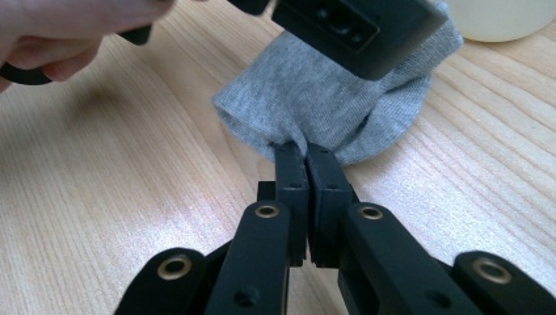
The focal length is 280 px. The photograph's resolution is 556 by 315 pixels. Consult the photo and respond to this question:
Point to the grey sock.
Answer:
[328, 109]

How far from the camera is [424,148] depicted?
11.1 cm

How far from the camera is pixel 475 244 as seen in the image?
0.309 feet

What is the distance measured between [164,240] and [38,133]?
0.099 m

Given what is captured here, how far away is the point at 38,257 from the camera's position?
117 mm

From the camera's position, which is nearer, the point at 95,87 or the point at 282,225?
the point at 282,225

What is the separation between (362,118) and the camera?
0.314 feet

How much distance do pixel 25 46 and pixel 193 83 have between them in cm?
6.5

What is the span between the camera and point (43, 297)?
110mm

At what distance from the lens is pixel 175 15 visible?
170mm

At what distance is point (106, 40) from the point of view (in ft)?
0.560

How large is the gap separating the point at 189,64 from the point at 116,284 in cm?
10.8

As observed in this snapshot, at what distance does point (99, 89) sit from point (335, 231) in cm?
14.8

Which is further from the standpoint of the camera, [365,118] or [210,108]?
[210,108]

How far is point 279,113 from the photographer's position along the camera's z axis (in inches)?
3.76

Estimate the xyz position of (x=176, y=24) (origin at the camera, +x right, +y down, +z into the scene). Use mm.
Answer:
(-58, -79, 166)

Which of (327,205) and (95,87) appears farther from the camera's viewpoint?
(95,87)

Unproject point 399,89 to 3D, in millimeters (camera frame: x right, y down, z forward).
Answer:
(43, -24, 98)
